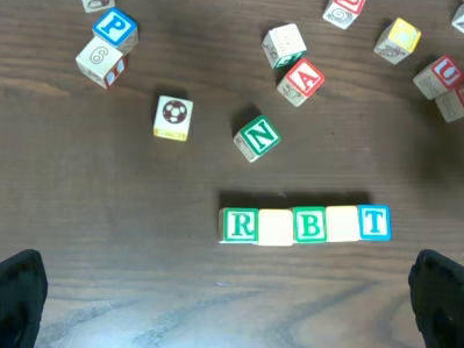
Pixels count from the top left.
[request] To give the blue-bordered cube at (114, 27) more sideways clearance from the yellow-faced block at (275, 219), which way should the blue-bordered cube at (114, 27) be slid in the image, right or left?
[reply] left
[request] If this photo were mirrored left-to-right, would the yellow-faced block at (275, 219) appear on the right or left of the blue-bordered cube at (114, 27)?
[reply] left
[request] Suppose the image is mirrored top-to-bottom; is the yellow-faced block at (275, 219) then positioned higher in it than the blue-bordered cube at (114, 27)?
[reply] yes
